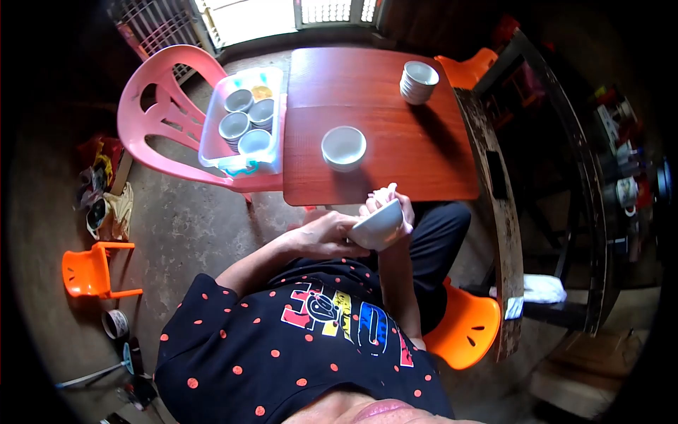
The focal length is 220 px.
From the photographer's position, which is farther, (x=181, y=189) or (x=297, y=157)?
(x=181, y=189)

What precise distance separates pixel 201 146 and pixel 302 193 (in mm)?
321

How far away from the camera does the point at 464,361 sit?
51.8 centimetres

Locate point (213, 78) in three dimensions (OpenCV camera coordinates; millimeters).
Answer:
(-409, -431, 523)

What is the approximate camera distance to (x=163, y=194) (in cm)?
104.8

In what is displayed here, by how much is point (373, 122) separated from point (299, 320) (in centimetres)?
55.2

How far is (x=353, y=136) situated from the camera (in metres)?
0.478

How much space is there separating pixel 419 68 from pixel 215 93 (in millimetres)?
618

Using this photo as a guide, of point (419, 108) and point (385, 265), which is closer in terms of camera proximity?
point (385, 265)

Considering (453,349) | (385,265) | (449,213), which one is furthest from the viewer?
(453,349)

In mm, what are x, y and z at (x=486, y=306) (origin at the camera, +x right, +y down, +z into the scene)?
(548, 356, 615)

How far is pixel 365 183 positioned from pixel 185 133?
1.898 ft

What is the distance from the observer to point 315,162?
0.565 metres

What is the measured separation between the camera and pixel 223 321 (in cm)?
20.3

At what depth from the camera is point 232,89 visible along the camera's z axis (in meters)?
0.586

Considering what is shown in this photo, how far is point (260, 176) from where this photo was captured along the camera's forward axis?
2.233 feet

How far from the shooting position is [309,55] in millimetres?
621

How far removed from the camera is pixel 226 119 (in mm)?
561

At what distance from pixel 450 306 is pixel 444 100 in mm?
773

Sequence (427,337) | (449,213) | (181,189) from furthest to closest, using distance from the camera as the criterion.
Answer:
(181,189)
(427,337)
(449,213)

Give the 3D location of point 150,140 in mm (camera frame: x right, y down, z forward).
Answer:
(-1417, -523, 1099)

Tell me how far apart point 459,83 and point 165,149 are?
201.4cm

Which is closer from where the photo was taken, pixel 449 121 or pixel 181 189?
pixel 449 121
